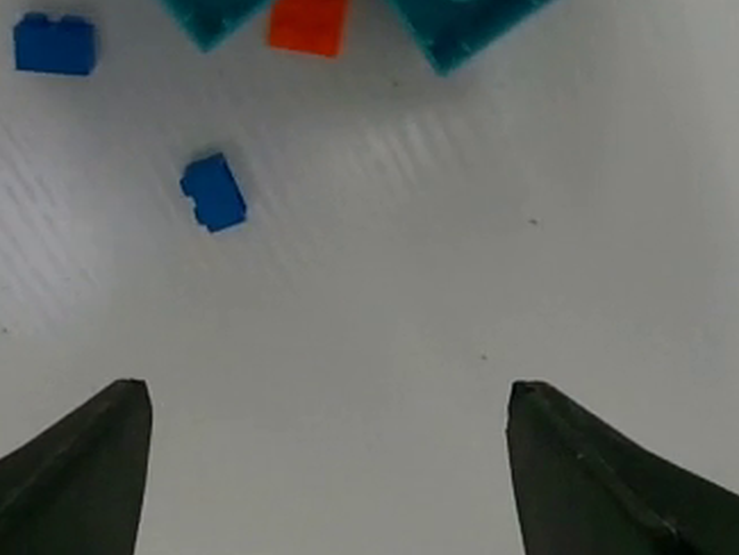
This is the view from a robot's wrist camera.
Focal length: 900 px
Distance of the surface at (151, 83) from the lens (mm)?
202
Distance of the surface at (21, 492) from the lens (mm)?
97
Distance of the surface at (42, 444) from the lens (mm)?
115
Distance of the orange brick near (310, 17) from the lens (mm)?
195
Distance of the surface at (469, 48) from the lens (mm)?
181
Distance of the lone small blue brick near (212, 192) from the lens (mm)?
210
